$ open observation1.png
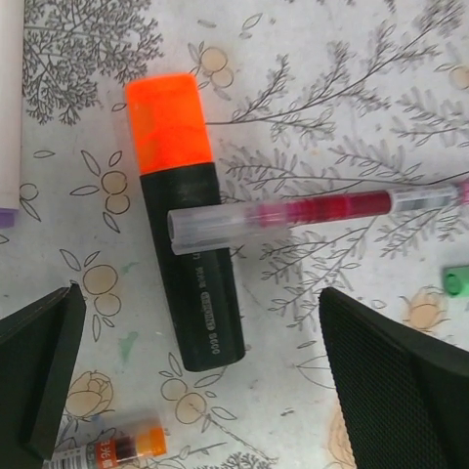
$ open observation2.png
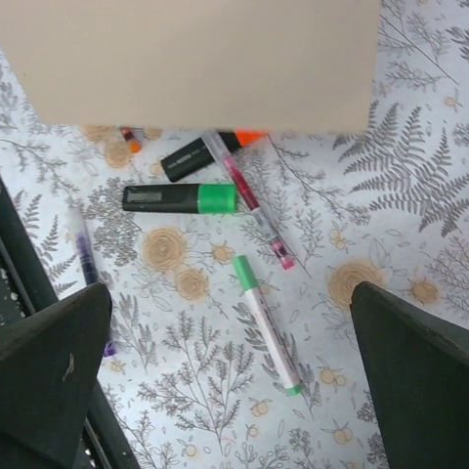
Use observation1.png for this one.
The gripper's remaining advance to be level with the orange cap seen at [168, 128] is 41 millimeters.
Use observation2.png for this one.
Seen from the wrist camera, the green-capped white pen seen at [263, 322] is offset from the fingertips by 27 millimeters to the right.
